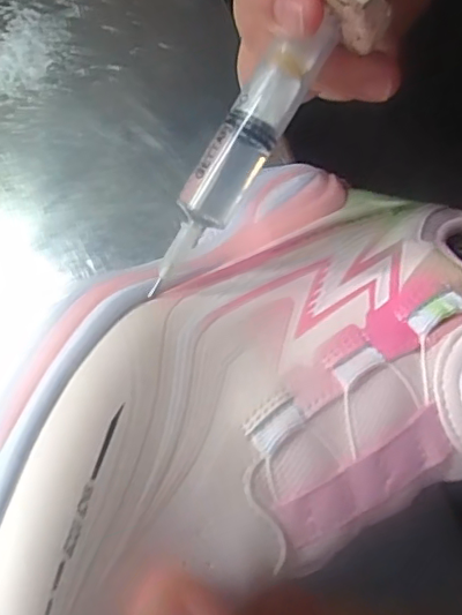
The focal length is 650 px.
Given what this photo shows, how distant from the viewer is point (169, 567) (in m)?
0.164

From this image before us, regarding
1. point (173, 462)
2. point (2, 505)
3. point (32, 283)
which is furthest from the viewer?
point (32, 283)

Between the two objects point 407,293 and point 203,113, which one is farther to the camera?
point 203,113

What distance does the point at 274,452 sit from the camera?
179mm

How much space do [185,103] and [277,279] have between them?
185mm

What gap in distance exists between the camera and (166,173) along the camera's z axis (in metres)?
0.354

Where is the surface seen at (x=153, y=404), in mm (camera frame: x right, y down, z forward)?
(-20, 25, 171)

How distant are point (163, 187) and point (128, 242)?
0.037m

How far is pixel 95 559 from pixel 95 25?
318 millimetres

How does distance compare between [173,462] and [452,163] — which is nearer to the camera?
[173,462]

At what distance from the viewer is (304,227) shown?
0.240m

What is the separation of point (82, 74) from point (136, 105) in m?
0.038

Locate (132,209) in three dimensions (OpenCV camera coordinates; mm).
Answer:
(-54, -54, 349)

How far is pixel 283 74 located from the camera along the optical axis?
0.597ft

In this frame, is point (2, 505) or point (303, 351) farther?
point (303, 351)

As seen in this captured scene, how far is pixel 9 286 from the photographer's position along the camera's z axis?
333 mm

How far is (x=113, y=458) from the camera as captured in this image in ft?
0.522

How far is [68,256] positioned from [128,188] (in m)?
0.051

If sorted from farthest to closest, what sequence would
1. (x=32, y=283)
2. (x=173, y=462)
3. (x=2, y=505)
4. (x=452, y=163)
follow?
1. (x=452, y=163)
2. (x=32, y=283)
3. (x=173, y=462)
4. (x=2, y=505)

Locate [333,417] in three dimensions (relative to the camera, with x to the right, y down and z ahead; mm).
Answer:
(28, 30, 186)

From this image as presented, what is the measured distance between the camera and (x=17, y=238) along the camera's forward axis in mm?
339

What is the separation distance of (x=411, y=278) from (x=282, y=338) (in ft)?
0.159

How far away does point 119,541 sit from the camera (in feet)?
0.510
